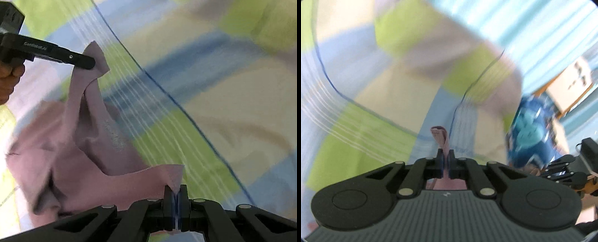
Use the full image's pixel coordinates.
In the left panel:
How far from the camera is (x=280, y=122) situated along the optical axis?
0.224 meters

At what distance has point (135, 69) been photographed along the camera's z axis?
1.174ft

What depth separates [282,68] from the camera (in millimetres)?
261

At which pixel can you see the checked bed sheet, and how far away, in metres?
(248, 110), 0.240 metres

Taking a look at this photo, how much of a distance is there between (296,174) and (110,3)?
485mm

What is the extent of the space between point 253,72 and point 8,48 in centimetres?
33.1

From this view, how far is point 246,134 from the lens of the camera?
22.9cm

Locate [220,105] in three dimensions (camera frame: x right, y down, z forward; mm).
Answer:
(90, -20, 254)

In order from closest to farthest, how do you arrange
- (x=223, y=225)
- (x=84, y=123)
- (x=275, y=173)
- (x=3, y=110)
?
1. (x=223, y=225)
2. (x=275, y=173)
3. (x=84, y=123)
4. (x=3, y=110)

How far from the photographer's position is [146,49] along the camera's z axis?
386 mm

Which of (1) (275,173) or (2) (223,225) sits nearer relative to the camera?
(2) (223,225)

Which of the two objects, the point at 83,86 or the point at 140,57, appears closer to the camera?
the point at 83,86

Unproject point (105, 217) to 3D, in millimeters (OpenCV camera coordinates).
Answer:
(-18, 37, 74)

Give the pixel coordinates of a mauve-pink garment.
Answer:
(72,155)

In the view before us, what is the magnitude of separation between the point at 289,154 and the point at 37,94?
0.541 m

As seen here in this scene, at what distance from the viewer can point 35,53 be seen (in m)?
0.226

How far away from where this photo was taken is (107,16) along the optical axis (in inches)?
17.58

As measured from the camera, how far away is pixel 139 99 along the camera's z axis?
0.314 m

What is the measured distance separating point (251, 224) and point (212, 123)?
0.191 metres
